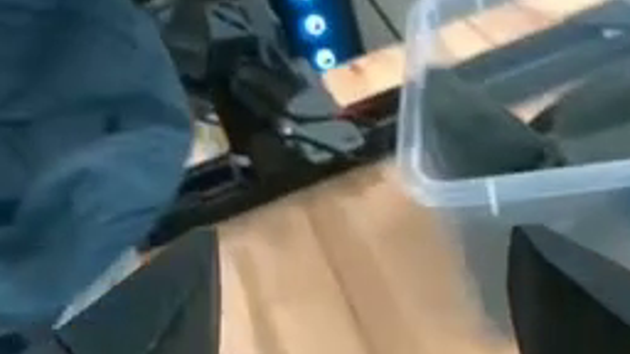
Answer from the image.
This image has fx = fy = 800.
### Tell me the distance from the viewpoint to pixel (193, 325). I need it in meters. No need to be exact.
0.08 meters

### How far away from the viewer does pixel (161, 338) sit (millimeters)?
73 millimeters

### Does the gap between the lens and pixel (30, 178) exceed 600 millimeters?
Nope

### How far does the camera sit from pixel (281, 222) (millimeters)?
681 millimeters

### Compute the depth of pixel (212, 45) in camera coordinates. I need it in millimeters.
631 millimeters

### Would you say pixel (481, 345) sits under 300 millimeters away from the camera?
Nope

